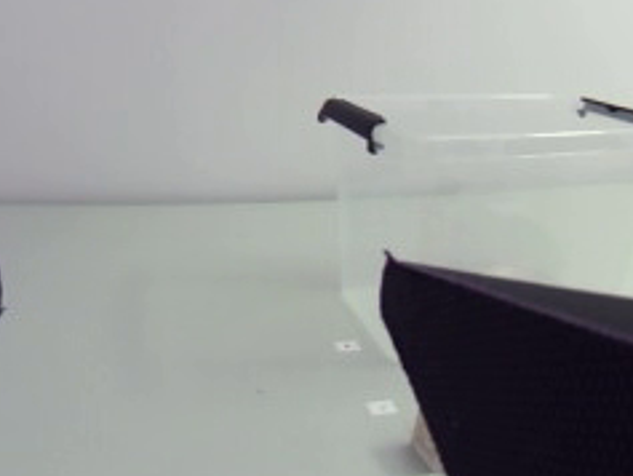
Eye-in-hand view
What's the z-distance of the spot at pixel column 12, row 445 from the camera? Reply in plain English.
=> In this image, the depth of the spot at pixel column 12, row 445 is roughly 32.5 centimeters.
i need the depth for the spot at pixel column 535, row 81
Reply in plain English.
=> The distance from the camera to the spot at pixel column 535, row 81 is 87.5 centimeters.
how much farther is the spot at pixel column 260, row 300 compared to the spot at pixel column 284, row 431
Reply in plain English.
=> Relative to the spot at pixel column 284, row 431, the spot at pixel column 260, row 300 is further back by 17.0 centimeters.
